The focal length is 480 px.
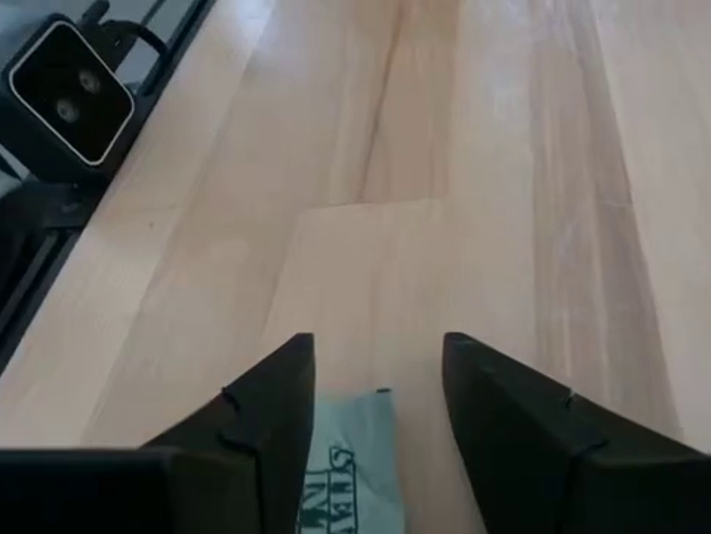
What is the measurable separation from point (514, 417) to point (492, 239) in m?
0.066

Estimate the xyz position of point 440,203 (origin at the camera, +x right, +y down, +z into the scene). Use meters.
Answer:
(0.025, -0.018, 0.142)

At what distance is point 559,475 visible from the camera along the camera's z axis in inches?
2.48

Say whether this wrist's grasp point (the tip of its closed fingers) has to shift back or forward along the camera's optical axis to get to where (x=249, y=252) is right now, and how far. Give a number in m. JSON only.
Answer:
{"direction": "forward", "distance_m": 0.042}

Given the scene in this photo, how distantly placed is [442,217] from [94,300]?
118mm

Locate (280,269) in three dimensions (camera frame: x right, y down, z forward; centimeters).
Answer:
(-2.3, 0.1, 14.4)

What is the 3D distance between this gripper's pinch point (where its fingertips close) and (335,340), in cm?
2.0

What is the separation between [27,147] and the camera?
17.4 cm

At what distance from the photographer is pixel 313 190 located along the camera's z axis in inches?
6.26

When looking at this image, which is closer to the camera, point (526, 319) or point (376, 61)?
point (526, 319)

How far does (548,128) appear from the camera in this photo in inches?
5.79

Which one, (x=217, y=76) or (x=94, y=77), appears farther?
(x=217, y=76)

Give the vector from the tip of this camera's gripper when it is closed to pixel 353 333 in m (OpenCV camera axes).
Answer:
(-0.006, -0.002, 0.017)

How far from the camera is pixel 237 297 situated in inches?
5.61

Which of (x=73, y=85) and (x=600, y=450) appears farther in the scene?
(x=73, y=85)

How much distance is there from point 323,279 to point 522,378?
6.9cm

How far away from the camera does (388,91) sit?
177mm

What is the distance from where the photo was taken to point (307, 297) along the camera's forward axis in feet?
0.447

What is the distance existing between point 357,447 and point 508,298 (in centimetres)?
5.1

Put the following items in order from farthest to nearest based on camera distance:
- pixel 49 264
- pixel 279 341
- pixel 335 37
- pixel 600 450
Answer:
pixel 335 37 > pixel 49 264 > pixel 279 341 > pixel 600 450

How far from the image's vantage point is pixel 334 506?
0.102m

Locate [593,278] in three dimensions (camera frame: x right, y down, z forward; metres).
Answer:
(0.057, 0.003, 0.118)

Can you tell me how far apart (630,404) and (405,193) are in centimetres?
8.1

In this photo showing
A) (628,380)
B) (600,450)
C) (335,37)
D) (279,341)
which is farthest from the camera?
(335,37)

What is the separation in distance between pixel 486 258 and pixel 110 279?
4.88 inches

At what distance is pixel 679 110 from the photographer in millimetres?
138

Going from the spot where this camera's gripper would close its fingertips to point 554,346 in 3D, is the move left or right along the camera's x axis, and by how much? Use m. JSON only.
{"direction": "right", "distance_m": 0.040}
